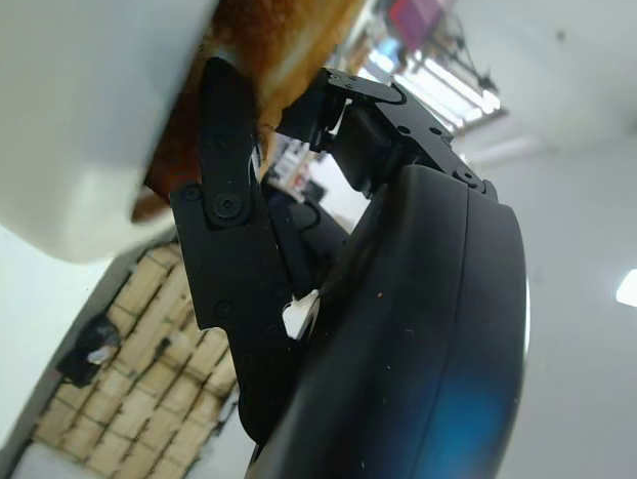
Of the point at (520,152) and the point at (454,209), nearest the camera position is the point at (454,209).
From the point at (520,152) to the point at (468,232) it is 3865 millimeters.
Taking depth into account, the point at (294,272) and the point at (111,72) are 60 millimeters apart.
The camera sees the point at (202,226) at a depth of 74 millimeters.
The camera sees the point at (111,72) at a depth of 63 millimeters.
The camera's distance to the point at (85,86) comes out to 62 millimeters.
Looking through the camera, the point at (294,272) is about 77 millimeters away.
